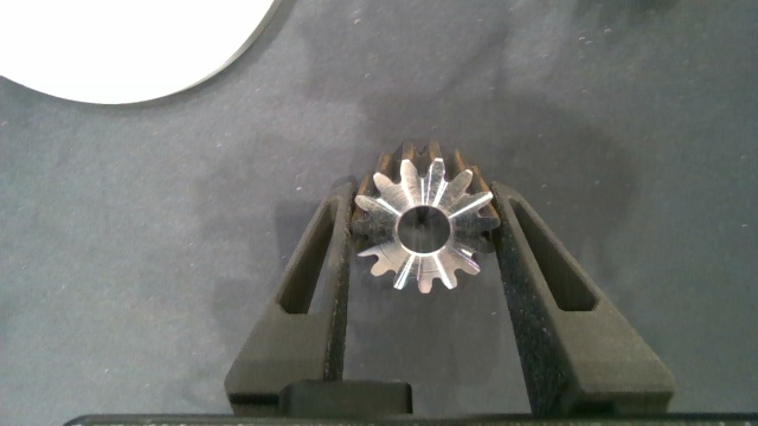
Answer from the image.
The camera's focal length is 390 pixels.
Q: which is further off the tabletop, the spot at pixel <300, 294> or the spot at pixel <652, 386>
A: the spot at pixel <652, 386>
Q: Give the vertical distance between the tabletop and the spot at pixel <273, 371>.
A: 75mm
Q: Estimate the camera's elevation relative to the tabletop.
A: 124mm
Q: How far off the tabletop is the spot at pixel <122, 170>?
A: 0mm
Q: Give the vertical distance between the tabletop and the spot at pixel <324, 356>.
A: 71mm
